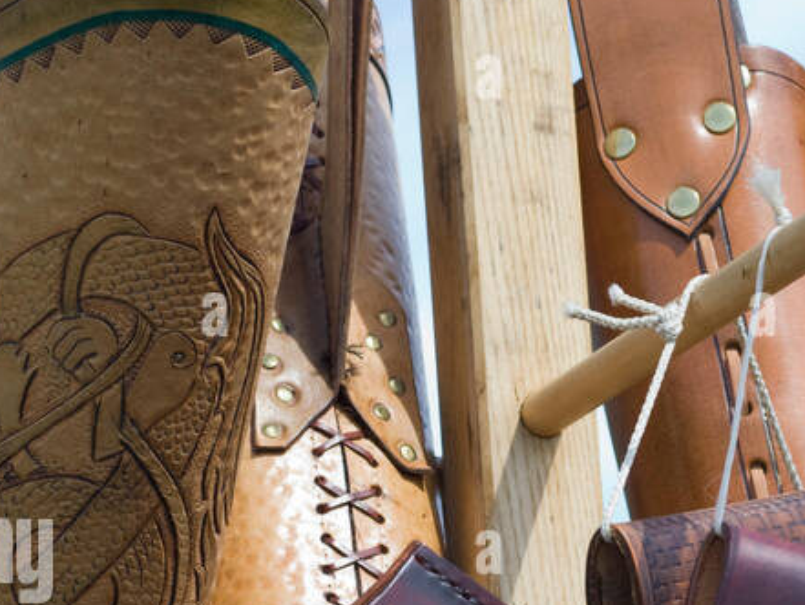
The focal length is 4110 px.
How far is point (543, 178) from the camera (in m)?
1.598
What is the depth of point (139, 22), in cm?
139.5
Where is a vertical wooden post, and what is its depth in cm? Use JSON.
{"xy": [506, 318], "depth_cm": 158.8}
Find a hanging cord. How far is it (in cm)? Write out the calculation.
Position in the image: (669, 350)
Edge pixels: (606, 540), (645, 298)
Size in pixels = sqrt((645 - 606)^2 + (540 - 298)^2) = 245 px
Actual size: about 8.7 cm
Depth = focal length * actual size / size in pixels = 4110 * 8.7 / 245 = 145.9 cm
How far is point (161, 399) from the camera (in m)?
1.452
